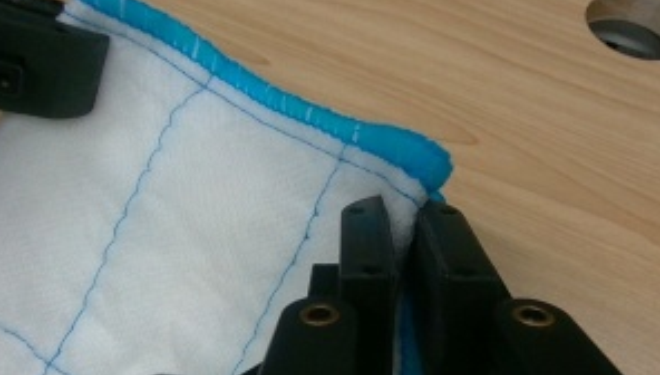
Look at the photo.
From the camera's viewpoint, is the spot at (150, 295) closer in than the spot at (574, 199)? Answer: yes
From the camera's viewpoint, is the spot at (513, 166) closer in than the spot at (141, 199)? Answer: no
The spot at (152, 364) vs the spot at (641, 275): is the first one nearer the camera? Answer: yes
